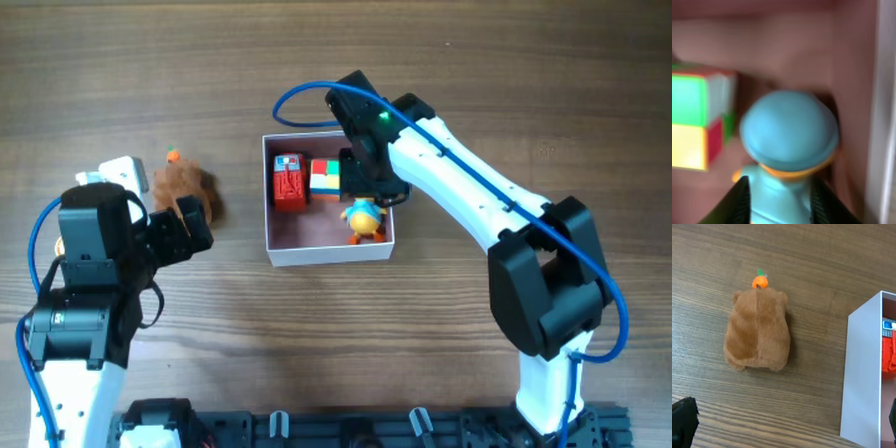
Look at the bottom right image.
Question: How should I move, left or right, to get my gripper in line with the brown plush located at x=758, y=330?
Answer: left

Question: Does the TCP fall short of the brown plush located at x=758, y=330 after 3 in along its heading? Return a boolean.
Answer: True

